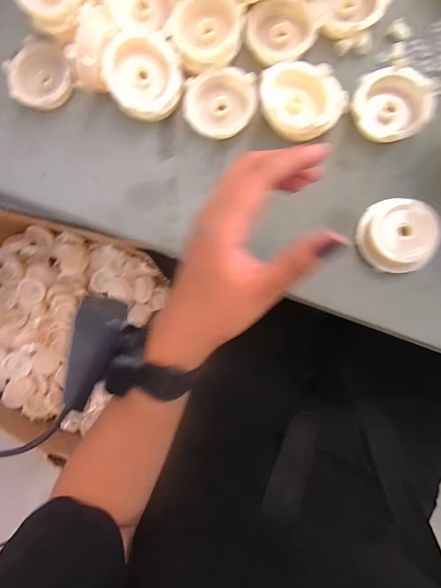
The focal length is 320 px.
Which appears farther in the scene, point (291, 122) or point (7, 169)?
point (7, 169)

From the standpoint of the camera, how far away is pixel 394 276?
0.257 m

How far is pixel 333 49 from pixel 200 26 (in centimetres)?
11.3

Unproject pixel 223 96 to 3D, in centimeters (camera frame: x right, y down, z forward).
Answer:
(0.3, -16.7, 27.5)

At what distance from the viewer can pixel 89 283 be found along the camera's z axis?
76.4 centimetres

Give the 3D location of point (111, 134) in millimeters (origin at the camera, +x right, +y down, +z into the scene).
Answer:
(-98, -143, 294)

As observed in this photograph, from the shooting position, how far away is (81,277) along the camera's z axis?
0.760 metres

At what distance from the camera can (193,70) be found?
0.280m

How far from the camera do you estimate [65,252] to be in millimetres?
750

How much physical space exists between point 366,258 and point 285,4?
22.4 centimetres

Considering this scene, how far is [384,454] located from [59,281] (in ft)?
2.350

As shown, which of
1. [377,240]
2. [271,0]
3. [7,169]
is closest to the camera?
[377,240]

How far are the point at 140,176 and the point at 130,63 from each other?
8.7 cm

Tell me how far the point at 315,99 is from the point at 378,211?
0.100 meters

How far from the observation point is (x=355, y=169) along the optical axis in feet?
0.879

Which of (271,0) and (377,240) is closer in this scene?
(377,240)

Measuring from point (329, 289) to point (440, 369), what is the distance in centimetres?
24.5

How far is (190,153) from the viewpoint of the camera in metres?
0.289

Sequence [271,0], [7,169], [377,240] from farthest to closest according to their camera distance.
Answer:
1. [7,169]
2. [271,0]
3. [377,240]

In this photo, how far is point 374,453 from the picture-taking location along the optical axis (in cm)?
32.3

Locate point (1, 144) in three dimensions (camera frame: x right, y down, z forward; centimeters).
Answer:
(-20.4, -13.9, 30.6)

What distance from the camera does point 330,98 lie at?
25.4 centimetres

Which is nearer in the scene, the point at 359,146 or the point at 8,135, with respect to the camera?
the point at 359,146
